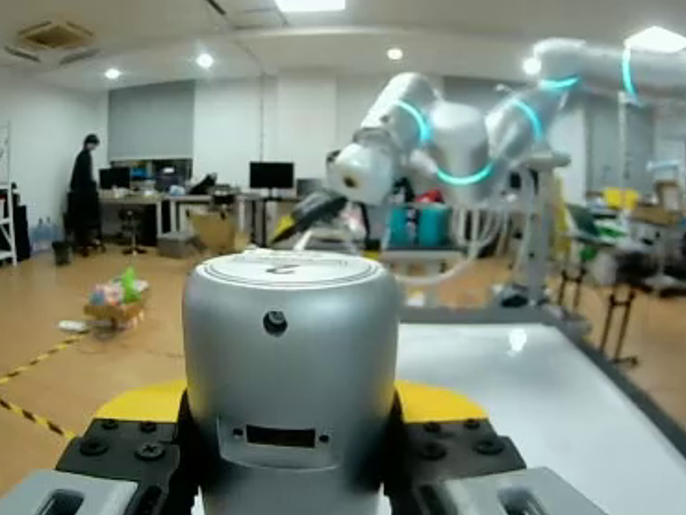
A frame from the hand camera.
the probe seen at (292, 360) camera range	0.07 meters
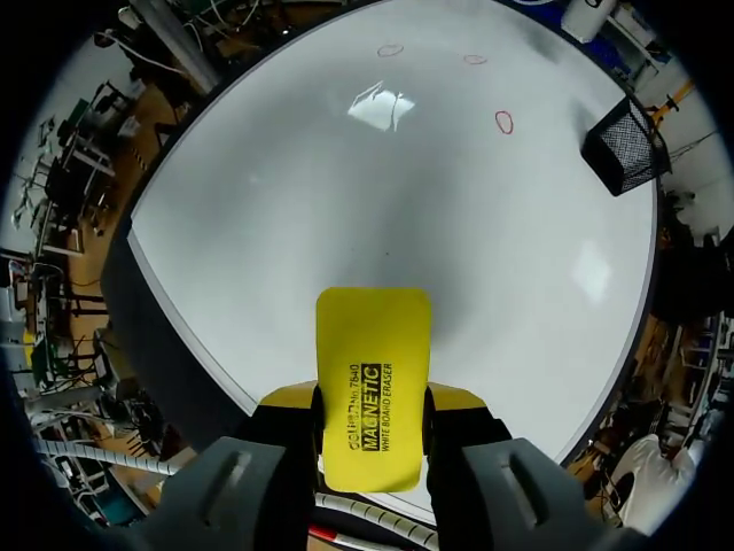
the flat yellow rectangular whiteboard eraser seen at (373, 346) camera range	0.09 meters
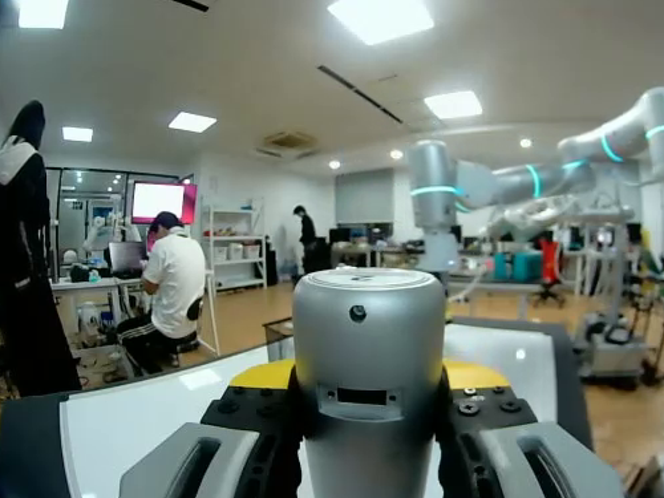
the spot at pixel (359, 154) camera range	5.03 meters
